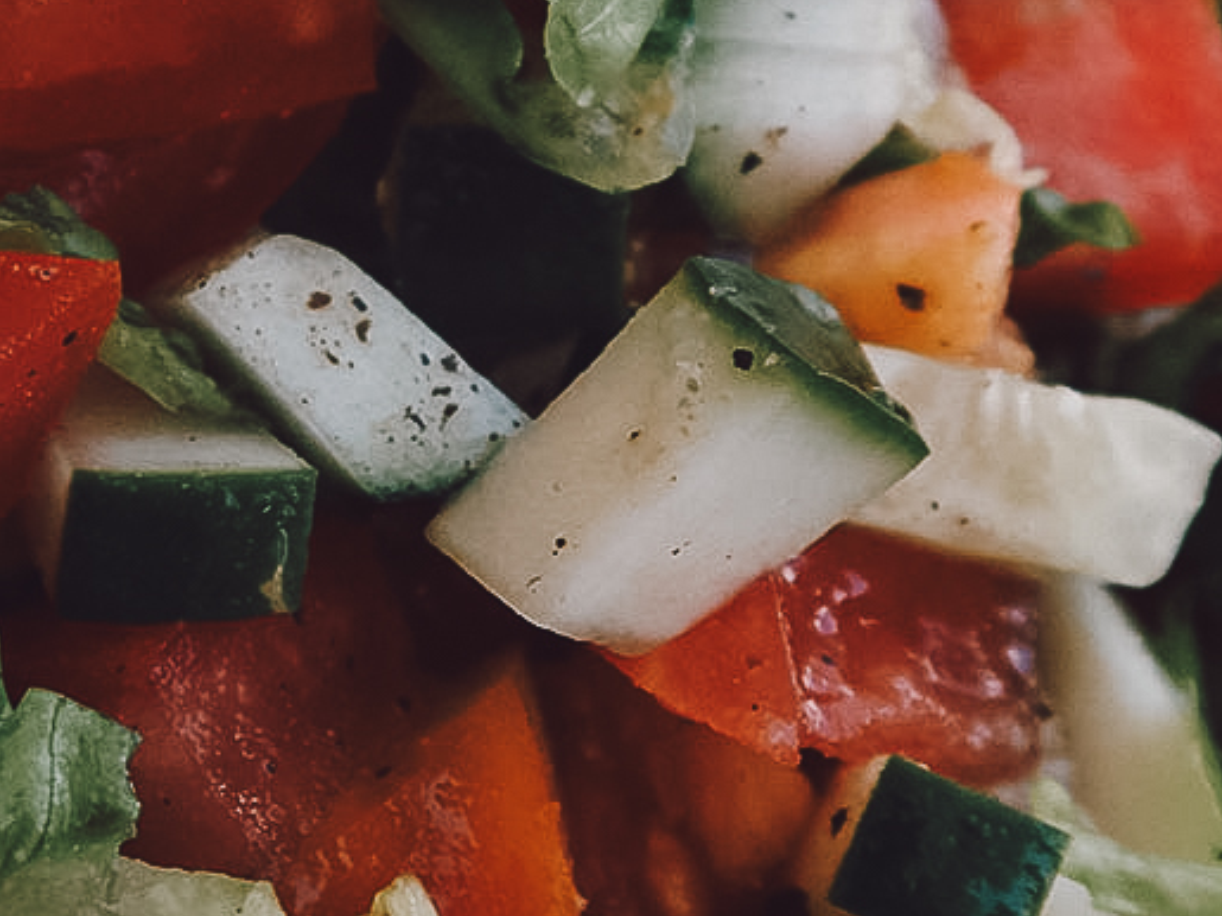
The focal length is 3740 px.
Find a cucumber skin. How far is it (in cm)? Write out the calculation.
Pixel: (164, 554)
Opposite edges: (62, 561), (304, 542)
Apparent size = sqrt((304 - 62)^2 + (561 - 542)^2) = 243 px
Physical size ≈ 1.5 cm
Depth = focal length * physical size / apparent size = 3740 * 1.5 / 243 = 23.1 cm
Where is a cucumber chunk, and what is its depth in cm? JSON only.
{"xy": [1163, 817], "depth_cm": 25.5}
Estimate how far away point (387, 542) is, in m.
0.254
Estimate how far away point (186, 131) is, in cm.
25.2
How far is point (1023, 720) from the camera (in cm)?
25.9
